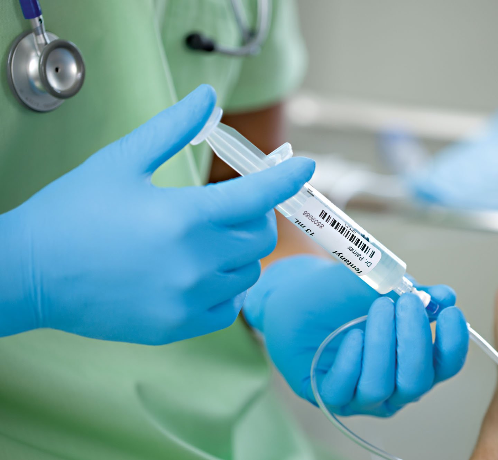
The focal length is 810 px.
What's the z-distance of the syringe at [317, 214] from the camera? Report lengths in centimetres.
42.0

What's the z-distance of the syringe label at [337, 236] from the camera? Report lengths in centimetres.
42.2

What's the z-distance of the blue nitrile glove at [355, 353] from the camera? Report lengths in centimetres.
43.5

What's the z-distance of pixel [152, 241] from the camera? Report lengths in centimetres.
38.5

What's the z-distance of the stethoscope chest piece at [44, 70] from the camera? Report lengths in centimetres.
41.7

